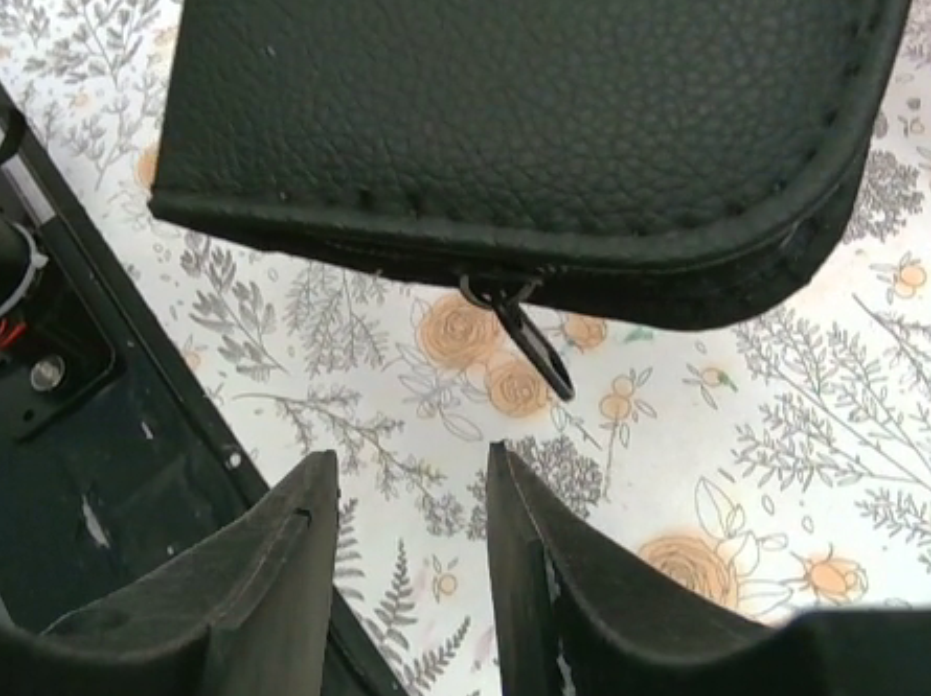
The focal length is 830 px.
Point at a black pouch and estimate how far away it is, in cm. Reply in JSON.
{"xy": [570, 82], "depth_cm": 9.5}
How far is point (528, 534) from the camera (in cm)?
10.1
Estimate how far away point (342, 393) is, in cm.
38.3
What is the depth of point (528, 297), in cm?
12.1
